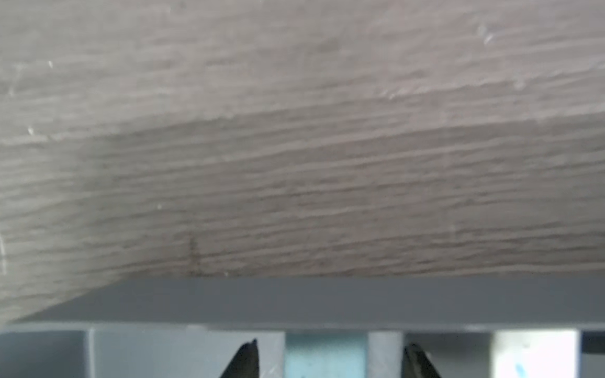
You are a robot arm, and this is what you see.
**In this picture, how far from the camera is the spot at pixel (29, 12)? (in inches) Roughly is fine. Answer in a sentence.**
I'd say 5 inches.

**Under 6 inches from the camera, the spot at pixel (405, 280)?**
Yep

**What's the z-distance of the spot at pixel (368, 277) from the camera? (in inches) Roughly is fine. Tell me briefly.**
Around 5 inches.

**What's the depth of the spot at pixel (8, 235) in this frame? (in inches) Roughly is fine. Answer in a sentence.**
The depth is 5 inches.

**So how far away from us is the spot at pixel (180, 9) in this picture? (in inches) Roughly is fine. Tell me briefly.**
4 inches, roughly.

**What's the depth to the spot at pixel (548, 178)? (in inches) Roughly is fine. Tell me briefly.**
Maybe 4 inches.

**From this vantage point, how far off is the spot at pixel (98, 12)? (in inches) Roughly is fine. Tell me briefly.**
Close to 4 inches.

